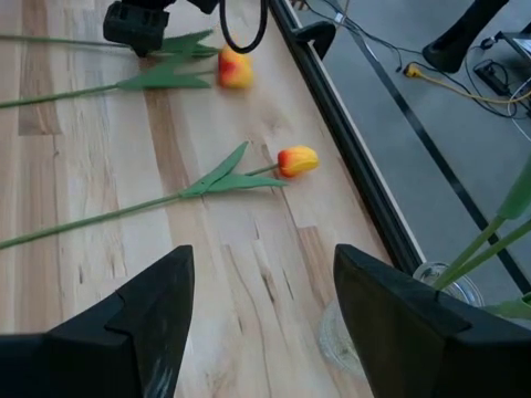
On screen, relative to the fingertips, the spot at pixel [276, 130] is higher.
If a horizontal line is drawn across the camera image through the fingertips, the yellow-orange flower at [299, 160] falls above it.
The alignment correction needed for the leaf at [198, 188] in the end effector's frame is 1.8 inches to the left and 2.3 inches down.
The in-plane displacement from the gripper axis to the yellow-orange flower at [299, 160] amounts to 2.4 inches to the right and 1.6 inches down.
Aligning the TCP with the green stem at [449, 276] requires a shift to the right.
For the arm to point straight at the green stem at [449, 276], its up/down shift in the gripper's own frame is 2.5 inches down.
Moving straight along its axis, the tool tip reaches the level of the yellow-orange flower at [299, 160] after 11.2 inches.
